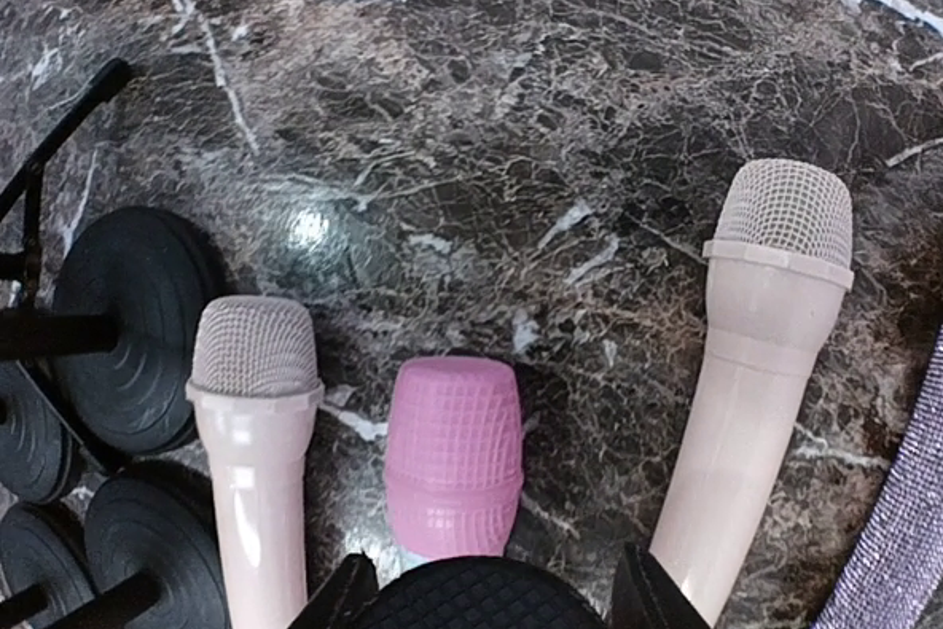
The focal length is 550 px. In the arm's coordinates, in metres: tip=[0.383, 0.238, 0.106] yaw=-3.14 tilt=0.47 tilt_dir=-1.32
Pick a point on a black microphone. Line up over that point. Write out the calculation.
Black microphone: pixel (478, 623)
Going straight down, the gripper lands at: (496, 580)
Gap right in the picture ~ 0.000 m
Gap up in the picture ~ 0.004 m
Picture right, in the arm's axes = (cos(yaw), sin(yaw)) = (cos(-3.14), sin(-3.14)) = (-1.000, -0.002)
Picture up, in the arm's axes = (-sin(yaw), cos(yaw)) = (0.002, -1.000)
Move = gap right * picture right + gap up * picture up = 0.000 * (-1.000, -0.002) + 0.004 * (0.002, -1.000) = (0.000, -0.004) m
Target = tip + move = (0.383, 0.238) + (0.000, -0.004) = (0.383, 0.234) m
Distance to move = sqrt(0.000**2 + (-0.004)**2) = 0.004 m
Lined up before moving (within 0.02 m)? 0.004 < 0.02, so yes
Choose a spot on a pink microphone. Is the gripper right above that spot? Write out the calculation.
Pink microphone: pixel (453, 454)
Going straight down, the gripper lands at: (496, 580)
Gap right in the picture ~ -0.021 m
Gap up in the picture ~ 0.009 m
Picture right, in the arm's axes = (cos(yaw), sin(yaw)) = (cos(-3.14), sin(-3.14)) = (-1.000, -0.002)
Picture up, in the arm's axes = (-sin(yaw), cos(yaw)) = (0.002, -1.000)
Move = gap right * picture right + gap up * picture up = -0.021 * (-1.000, -0.002) + 0.009 * (0.002, -1.000) = (0.021, -0.009) m
Target = tip + move = (0.383, 0.238) + (0.021, -0.009) = (0.404, 0.229) m
Distance to move = sqrt(0.021**2 + (-0.009)**2) = 0.023 m
Lined up (within 0.02 m)? 0.023 >= 0.02, so no
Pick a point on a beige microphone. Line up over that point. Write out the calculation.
Beige microphone: pixel (762, 351)
Going straight down, the gripper lands at: (496, 580)
Gap right in the picture ~ 0.069 m
Gap up in the picture ~ 0.038 m
Picture right, in the arm's axes = (cos(yaw), sin(yaw)) = (cos(-3.14), sin(-3.14)) = (-1.000, -0.002)
Picture up, in the arm's axes = (-sin(yaw), cos(yaw)) = (0.002, -1.000)
Move = gap right * picture right + gap up * picture up = 0.069 * (-1.000, -0.002) + 0.038 * (0.002, -1.000) = (-0.069, -0.038) m
Target = tip + move = (0.383, 0.238) + (-0.069, -0.038) = (0.314, 0.200) m
Distance to move = sqrt((-0.069)**2 + (-0.038)**2) = 0.079 m
Lined up before moving (within 0.02 m)? 0.079 >= 0.02, so no
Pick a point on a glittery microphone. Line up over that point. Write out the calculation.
Glittery microphone: pixel (940, 478)
Going straight down, the gripper lands at: (496, 580)
Gap right in the picture ~ 0.146 m
Gap up in the picture ~ -0.009 m (measured in the arm's xy plane; from this camera angle, the point appears above the landing spot)
Picture right, in the arm's axes = (cos(yaw), sin(yaw)) = (cos(-3.14), sin(-3.14)) = (-1.000, -0.002)
Picture up, in the arm's axes = (-sin(yaw), cos(yaw)) = (0.002, -1.000)
Move = gap right * picture right + gap up * picture up = 0.146 * (-1.000, -0.002) + (-0.009) * (0.002, -1.000) = (-0.146, 0.009) m
Target = tip + move = (0.383, 0.238) + (-0.146, 0.009) = (0.237, 0.247) m
Distance to move = sqrt((-0.146)**2 + 0.009**2) = 0.146 m
Lined up before moving (within 0.02 m)? 0.146 >= 0.02, so no
